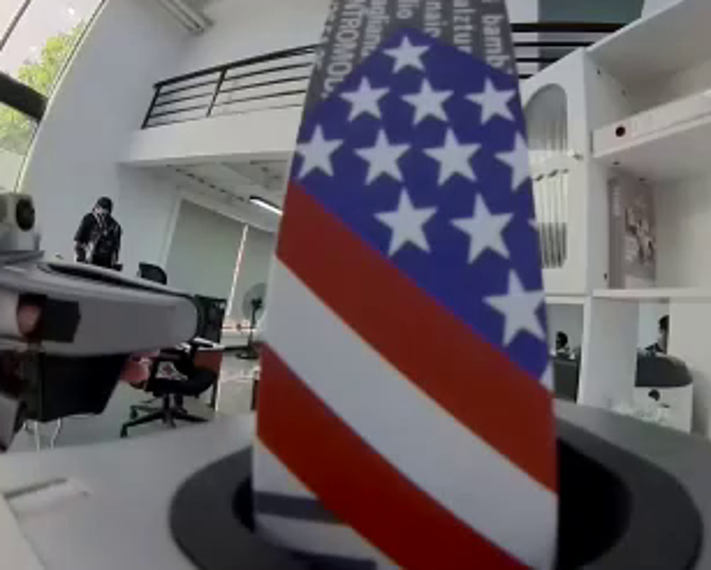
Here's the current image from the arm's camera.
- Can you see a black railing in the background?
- Yes, along the upper level.
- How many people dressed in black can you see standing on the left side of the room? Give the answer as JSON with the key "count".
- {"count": 1}
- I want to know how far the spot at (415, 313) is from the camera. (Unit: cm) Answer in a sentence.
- The distance between the camera and the spot at (415, 313) comes out to 5.6 cm.
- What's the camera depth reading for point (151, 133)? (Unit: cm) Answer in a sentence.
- The estimated depth of point (151, 133) from the camera is 410.2 cm.
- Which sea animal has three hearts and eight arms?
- An octopus
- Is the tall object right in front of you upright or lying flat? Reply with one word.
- Upright
